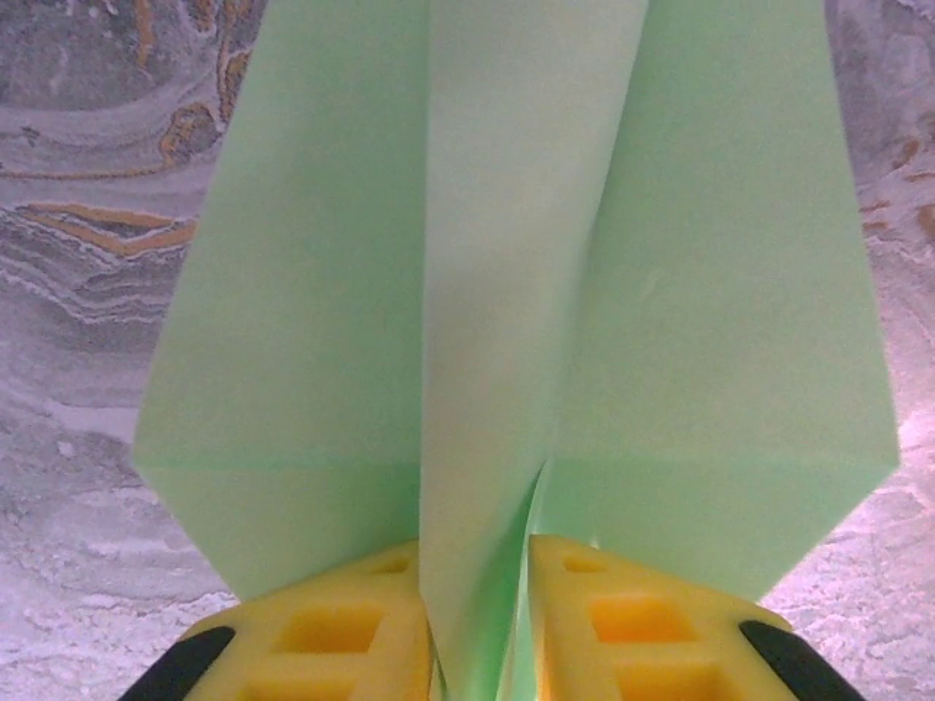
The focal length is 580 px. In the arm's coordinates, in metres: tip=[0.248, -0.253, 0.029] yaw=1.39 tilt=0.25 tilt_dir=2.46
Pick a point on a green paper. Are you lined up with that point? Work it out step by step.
Green paper: at (278, 438)
Spot straight below the gripper: (482, 567)
Error right in the picture: about -0.030 m
Error up in the picture: about 0.024 m
Picture right, in the arm's axes = (cos(yaw), sin(yaw)) = (cos(1.39), sin(1.39)) = (0.180, 0.984)
Picture up, in the arm's axes = (-sin(yaw), cos(yaw)) = (-0.984, 0.180)
Move = error right * picture right + error up * picture up = -0.030 * (0.180, 0.984) + 0.024 * (-0.984, 0.180) = (-0.029, -0.025) m
New position = tip + move = (0.248, -0.253) + (-0.029, -0.025) = (0.219, -0.278) m
Length of the move = sqrt((-0.029)^2 + (-0.025)^2) = 0.038 m
Lined up (within 0.02 m)? 0.038 >= 0.02, so no
